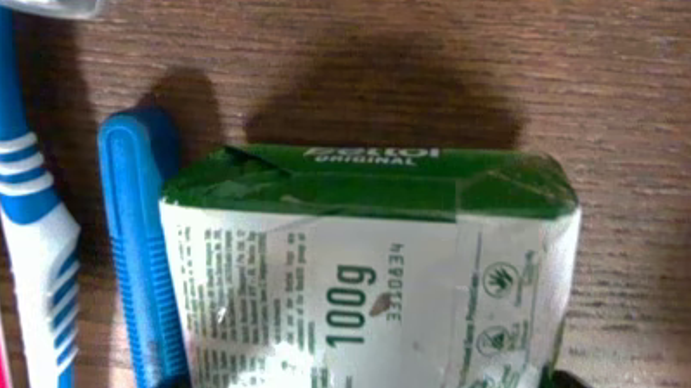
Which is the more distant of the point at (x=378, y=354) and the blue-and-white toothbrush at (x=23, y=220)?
the blue-and-white toothbrush at (x=23, y=220)
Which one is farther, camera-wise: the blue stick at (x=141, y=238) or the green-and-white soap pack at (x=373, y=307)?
the blue stick
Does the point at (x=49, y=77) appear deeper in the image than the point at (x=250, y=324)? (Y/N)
Y
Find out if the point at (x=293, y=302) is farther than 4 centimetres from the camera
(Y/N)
Y
